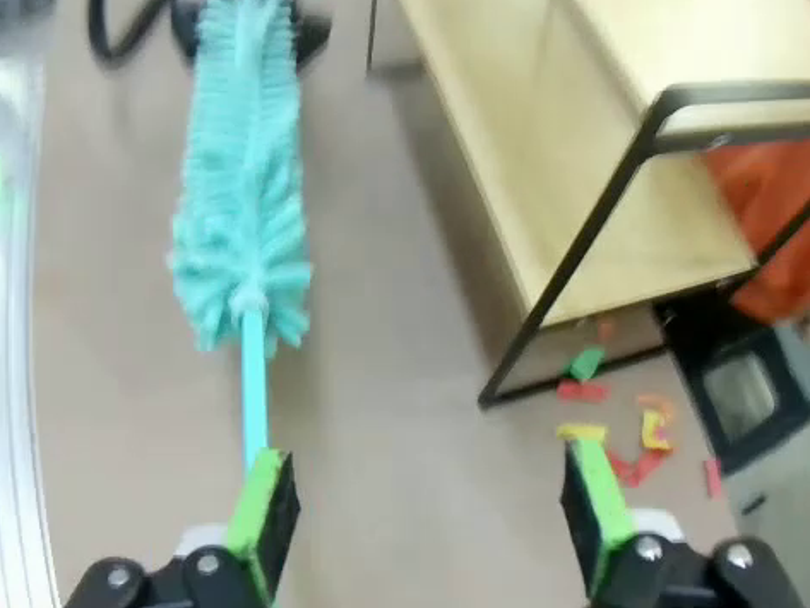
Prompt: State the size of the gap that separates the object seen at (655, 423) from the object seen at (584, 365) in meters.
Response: 0.061

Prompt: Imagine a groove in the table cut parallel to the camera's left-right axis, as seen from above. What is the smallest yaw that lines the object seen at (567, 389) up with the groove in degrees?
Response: 4

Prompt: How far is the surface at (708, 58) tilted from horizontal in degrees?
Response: 1

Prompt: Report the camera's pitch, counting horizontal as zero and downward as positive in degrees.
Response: 65

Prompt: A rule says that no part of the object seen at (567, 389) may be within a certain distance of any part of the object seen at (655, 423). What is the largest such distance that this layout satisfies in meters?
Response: 0.038

